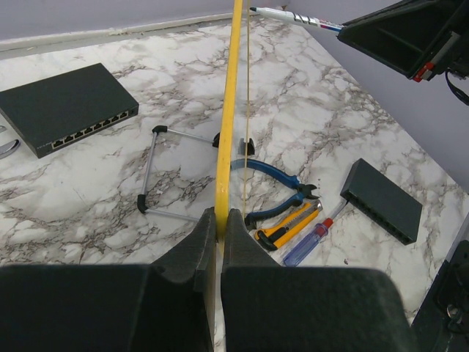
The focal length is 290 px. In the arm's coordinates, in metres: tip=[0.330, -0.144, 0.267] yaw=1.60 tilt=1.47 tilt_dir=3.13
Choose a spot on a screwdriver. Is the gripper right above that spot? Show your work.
Screwdriver: pixel (303, 248)
Going straight down, the gripper lands at: (223, 215)
Gap right in the image ≈ 0.201 m
Gap up in the image ≈ 0.089 m (measured parallel to the ground, though from here the point appears below the landing spot)
Image right, in the arm's axes = (cos(yaw), sin(yaw)) = (cos(1.60), sin(1.60)) = (-0.029, 1.000)
Image up, in the arm's axes = (-sin(yaw), cos(yaw)) = (-1.000, -0.029)
Move = gap right × image right + gap up × image up = 0.201 × (-0.029, 1.000) + 0.089 × (-1.000, -0.029) = (-0.095, 0.198) m
Target = tip + move = (0.330, -0.144) + (-0.095, 0.198) = (0.235, 0.054) m
Distance to move = √((-0.095)² + 0.198²) = 0.220 m
Lined up (within 0.02 m)? 0.220 ≥ 0.02, so no
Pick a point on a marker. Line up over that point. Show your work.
Marker: pixel (286, 16)
Going straight down, the gripper lands at: (223, 215)
Gap right in the image ≈ 0.055 m
Gap up in the image ≈ 0.219 m
Image right, in the arm's axes = (cos(yaw), sin(yaw)) = (cos(1.60), sin(1.60)) = (-0.029, 1.000)
Image up, in the arm's axes = (-sin(yaw), cos(yaw)) = (-1.000, -0.029)
Move = gap right × image right + gap up × image up = 0.055 × (-0.029, 1.000) + 0.219 × (-1.000, -0.029) = (-0.221, 0.049) m
Target = tip + move = (0.330, -0.144) + (-0.221, 0.049) = (0.109, -0.095) m
Distance to move = √((-0.221)² + 0.049²) = 0.226 m
Lined up to begin with (within 0.02 m)? 0.226 ≥ 0.02, so no
